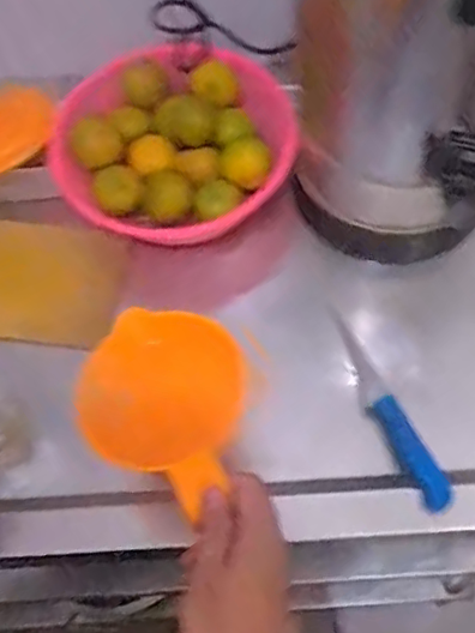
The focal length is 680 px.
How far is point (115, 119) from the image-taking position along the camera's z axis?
786mm

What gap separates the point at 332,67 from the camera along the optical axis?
681 millimetres

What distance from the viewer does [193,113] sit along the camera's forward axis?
812mm

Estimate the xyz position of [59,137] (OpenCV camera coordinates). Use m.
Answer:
(-0.200, -0.202, 0.773)

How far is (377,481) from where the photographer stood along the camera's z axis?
2.092 feet

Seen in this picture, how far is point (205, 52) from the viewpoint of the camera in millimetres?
830

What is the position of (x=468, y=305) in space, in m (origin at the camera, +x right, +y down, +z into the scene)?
(0.271, -0.014, 0.787)

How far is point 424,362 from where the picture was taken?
81.3 centimetres

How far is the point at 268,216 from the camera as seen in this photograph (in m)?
0.775

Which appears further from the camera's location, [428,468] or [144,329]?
[428,468]

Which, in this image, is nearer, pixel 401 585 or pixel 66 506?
pixel 66 506

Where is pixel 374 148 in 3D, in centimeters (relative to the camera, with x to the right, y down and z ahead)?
(14.7, -18.1, 72.2)

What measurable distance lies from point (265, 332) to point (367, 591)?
2.048 ft

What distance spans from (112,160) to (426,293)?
404 mm

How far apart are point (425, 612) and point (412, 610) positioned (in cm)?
2.5

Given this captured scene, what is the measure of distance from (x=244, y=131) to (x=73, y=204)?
0.225 m

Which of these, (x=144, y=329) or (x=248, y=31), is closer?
(x=144, y=329)

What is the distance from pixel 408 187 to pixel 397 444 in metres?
0.285

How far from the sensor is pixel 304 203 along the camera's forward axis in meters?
0.766

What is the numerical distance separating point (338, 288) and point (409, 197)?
135mm

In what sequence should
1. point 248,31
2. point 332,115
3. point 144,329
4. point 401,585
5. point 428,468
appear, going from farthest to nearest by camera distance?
point 401,585, point 248,31, point 332,115, point 428,468, point 144,329

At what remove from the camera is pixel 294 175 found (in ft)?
2.452

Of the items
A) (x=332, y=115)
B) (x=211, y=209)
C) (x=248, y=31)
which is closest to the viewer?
(x=332, y=115)
